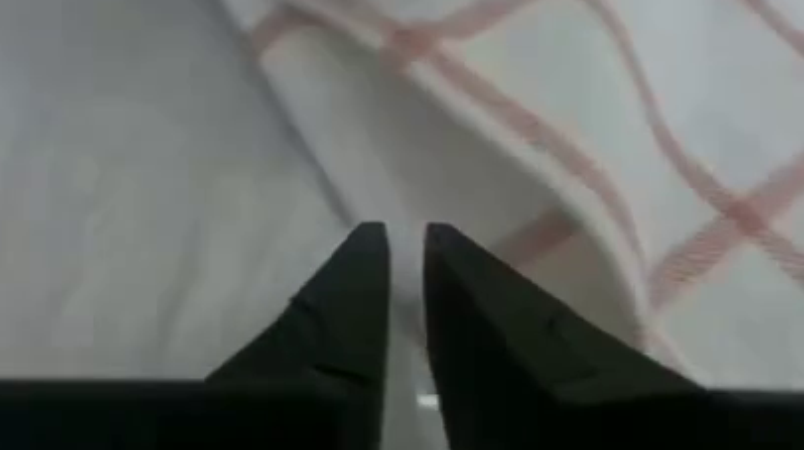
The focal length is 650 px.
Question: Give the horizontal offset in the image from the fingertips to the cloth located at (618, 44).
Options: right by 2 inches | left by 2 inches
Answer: right by 2 inches

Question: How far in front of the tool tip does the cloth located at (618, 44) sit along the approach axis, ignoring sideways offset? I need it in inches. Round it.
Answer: 2 inches.

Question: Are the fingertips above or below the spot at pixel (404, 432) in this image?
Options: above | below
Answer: above

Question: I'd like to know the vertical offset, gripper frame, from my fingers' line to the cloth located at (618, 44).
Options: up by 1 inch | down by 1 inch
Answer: up by 1 inch

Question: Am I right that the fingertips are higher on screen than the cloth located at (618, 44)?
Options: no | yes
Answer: no

